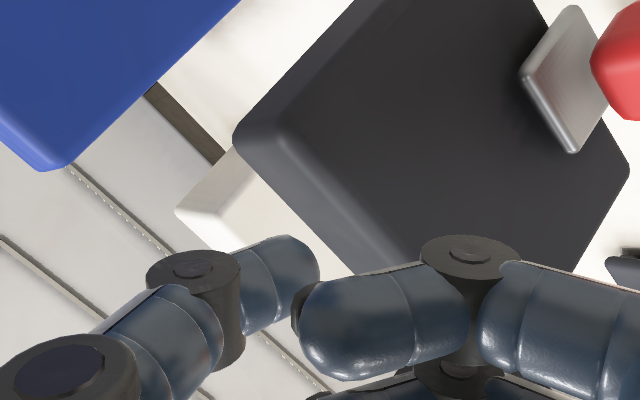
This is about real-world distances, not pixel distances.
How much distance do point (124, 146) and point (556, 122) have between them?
89.3 centimetres

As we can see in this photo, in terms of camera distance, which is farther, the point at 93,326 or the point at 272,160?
the point at 93,326

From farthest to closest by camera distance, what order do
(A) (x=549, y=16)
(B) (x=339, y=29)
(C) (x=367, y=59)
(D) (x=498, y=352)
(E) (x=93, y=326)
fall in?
(E) (x=93, y=326) > (A) (x=549, y=16) > (B) (x=339, y=29) > (C) (x=367, y=59) > (D) (x=498, y=352)

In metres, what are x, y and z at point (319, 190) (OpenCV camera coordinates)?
(0.000, -0.003, 0.175)

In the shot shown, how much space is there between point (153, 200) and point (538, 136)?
0.883 metres

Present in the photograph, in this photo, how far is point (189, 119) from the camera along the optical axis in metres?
3.911

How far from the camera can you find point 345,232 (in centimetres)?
19.0

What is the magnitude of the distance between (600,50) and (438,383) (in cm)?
13.6

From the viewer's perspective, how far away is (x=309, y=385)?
1181 mm

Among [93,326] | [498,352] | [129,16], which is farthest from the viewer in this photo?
[93,326]

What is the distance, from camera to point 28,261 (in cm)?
90.0

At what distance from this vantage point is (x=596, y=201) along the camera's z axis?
0.767ft

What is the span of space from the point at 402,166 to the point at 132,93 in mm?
246

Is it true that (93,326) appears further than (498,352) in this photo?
Yes

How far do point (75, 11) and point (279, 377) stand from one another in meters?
0.939

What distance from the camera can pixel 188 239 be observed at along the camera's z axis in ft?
3.413

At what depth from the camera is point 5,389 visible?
0.075m

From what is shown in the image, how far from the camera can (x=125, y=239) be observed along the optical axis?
0.984 meters

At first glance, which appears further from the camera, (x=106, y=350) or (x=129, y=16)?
(x=129, y=16)

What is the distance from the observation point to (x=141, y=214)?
996mm

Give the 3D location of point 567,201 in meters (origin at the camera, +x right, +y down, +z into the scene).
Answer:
(0.101, 0.001, 0.224)

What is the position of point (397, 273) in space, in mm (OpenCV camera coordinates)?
(12, 11, 85)
